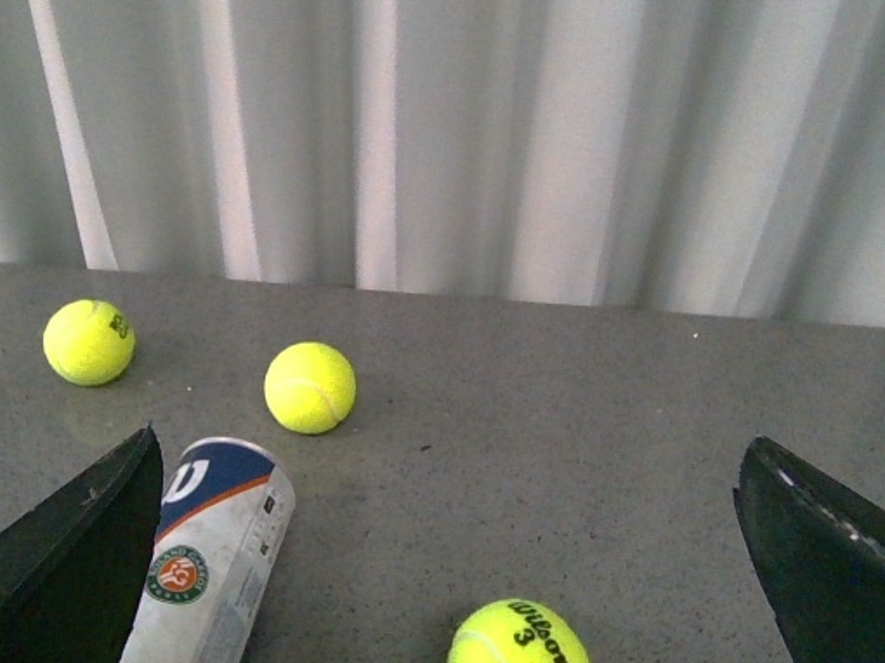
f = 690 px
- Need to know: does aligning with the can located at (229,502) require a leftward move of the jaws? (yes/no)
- Yes
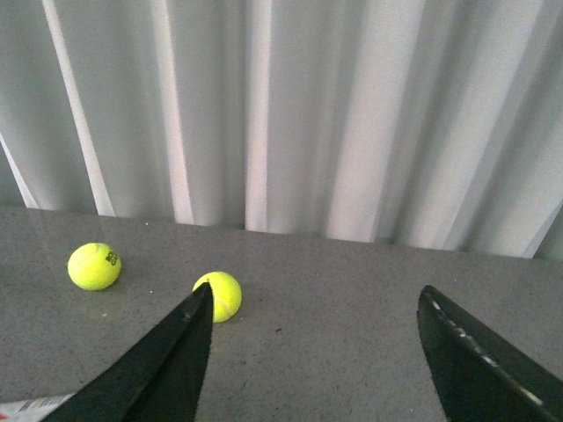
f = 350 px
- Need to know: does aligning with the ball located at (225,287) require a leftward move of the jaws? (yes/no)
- Yes
